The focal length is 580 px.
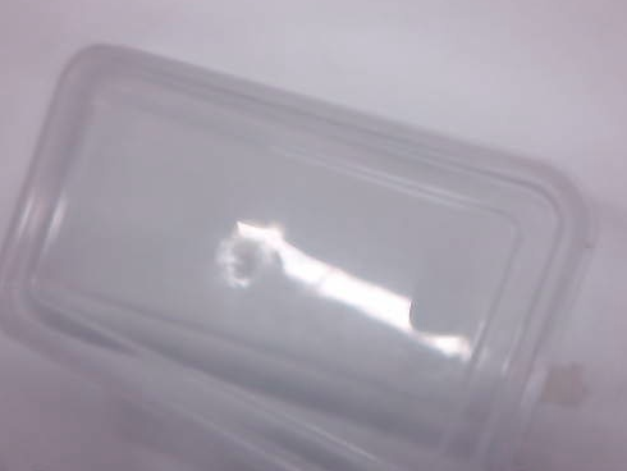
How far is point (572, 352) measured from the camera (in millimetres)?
140

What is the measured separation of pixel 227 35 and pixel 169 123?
2.4cm

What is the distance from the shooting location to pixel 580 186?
136 mm

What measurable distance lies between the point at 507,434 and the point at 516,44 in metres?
0.094

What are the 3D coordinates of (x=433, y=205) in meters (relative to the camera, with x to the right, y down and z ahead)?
(0.029, -0.007, 0.138)

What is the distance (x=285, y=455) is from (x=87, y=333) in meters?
0.057

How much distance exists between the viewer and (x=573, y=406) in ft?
0.465

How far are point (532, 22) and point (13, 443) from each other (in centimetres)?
16.0

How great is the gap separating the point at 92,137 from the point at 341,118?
0.058 metres

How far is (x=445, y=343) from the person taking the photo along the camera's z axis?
14.1cm

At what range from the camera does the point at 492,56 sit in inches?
5.26

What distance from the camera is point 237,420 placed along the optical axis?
14.5cm

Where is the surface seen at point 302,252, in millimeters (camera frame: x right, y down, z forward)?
(-3, 4, 140)

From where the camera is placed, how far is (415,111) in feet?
0.445

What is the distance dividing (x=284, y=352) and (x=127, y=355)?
3.9 cm

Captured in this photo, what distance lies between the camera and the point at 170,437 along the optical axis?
0.146 meters

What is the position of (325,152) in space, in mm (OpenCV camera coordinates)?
(3, -19, 137)

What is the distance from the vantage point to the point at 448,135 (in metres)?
0.136
